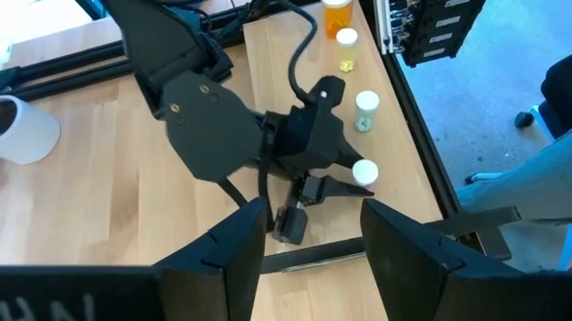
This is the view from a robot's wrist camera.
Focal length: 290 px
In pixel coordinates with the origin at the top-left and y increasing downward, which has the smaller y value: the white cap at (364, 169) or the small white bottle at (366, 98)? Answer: The small white bottle
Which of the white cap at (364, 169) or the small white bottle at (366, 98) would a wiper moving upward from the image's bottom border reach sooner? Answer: The white cap
